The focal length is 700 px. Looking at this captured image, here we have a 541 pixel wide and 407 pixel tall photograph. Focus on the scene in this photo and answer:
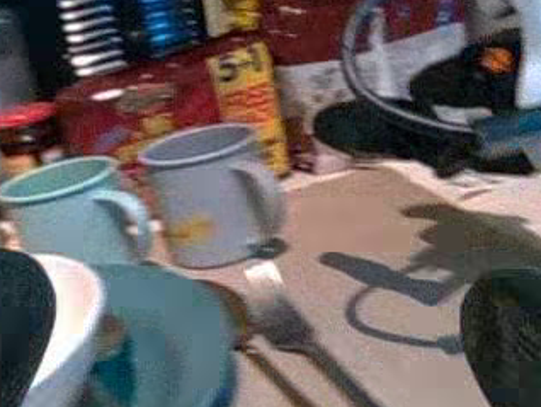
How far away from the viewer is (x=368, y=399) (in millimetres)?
306

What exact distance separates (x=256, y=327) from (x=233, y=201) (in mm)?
109

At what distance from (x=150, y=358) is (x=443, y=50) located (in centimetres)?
37.5

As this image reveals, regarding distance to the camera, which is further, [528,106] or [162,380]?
[162,380]

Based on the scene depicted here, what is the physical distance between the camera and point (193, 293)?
0.36 meters

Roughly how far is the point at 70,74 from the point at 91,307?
47.9 centimetres

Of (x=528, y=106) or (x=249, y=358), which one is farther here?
(x=249, y=358)

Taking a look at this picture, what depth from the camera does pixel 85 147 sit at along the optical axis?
1.823 ft

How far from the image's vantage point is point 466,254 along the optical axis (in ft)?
1.37

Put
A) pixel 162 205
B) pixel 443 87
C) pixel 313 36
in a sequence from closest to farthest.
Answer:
1. pixel 443 87
2. pixel 162 205
3. pixel 313 36

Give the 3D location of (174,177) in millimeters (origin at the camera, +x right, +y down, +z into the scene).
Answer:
(-63, -16, 450)

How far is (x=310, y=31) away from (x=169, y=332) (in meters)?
0.31

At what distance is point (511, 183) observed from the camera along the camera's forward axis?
508 millimetres

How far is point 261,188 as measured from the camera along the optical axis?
444mm

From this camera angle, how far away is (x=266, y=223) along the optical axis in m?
0.45

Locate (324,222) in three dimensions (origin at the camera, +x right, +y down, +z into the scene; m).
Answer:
(0.037, 0.014, 0.498)

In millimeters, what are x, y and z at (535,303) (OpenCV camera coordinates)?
(32, 12, 87)

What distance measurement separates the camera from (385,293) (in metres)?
0.39

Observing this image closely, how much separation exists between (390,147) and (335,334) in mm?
125

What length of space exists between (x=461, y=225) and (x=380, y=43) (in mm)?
191

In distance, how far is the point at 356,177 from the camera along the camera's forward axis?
1.865ft

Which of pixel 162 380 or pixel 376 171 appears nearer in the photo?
pixel 162 380

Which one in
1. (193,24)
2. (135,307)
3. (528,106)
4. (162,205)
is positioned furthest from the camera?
(193,24)
